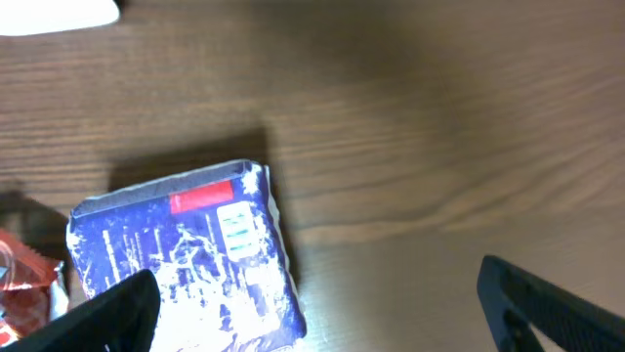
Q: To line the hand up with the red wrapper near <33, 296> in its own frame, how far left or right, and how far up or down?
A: left 19.1 cm / down 9.6 cm
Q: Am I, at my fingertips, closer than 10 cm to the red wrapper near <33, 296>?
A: no
